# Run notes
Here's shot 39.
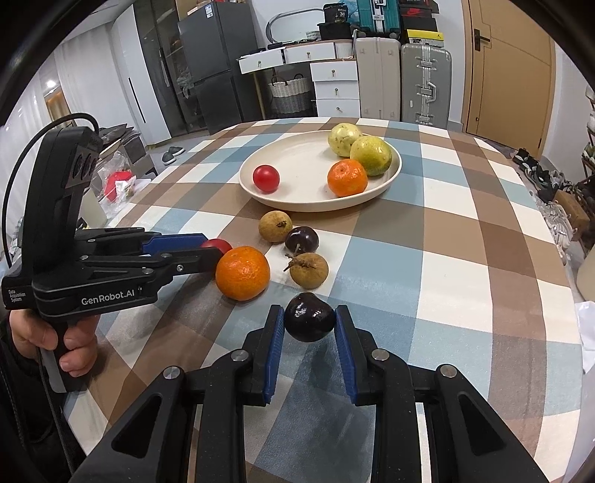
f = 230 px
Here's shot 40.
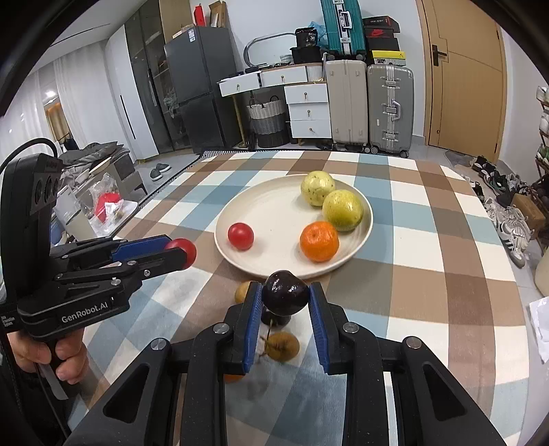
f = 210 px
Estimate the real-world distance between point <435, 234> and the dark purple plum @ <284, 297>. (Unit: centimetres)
25.6 cm
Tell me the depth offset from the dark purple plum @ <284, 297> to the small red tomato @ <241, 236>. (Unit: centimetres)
14.2 cm
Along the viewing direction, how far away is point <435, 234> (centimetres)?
24.8 cm
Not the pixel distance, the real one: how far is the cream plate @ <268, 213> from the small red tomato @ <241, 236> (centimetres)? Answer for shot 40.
8.4 cm
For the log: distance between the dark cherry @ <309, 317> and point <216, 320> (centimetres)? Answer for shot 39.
10.1 cm
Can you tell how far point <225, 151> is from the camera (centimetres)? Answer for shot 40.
211.6 cm
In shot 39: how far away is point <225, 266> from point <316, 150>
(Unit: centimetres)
26.7 cm
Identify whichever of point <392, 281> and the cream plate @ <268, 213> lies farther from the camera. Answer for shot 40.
The cream plate @ <268, 213>
